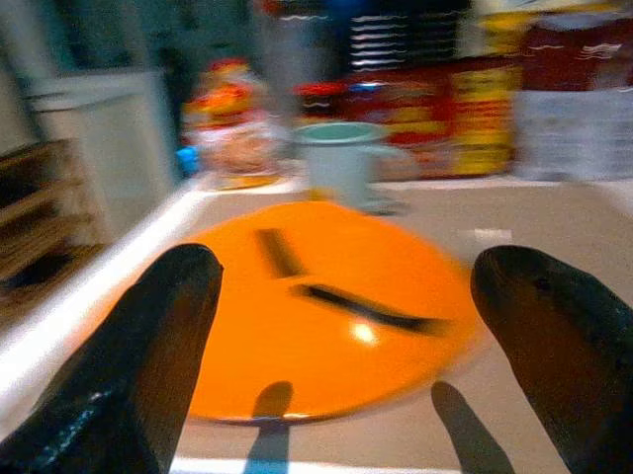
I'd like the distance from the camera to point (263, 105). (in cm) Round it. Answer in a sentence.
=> The distance between the lens and point (263, 105) is 48 centimeters.
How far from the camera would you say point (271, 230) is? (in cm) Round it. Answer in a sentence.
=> Along the camera's viewing axis, point (271, 230) is 35 centimeters out.
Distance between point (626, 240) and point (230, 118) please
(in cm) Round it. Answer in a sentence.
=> The estimated distance from point (230, 118) to point (626, 240) is 41 centimeters.
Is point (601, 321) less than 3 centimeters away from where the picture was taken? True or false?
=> False.
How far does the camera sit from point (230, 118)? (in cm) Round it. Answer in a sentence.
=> The camera sees point (230, 118) at a depth of 47 centimeters.
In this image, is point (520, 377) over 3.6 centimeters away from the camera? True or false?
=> True.
